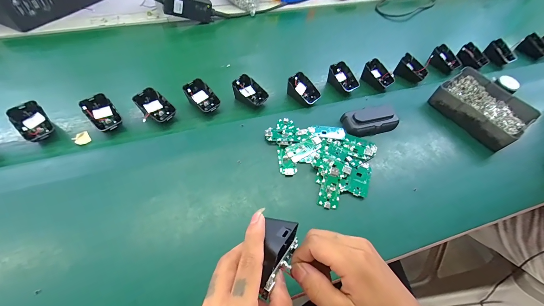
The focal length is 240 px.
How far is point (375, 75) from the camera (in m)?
0.52
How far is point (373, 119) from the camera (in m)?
0.44
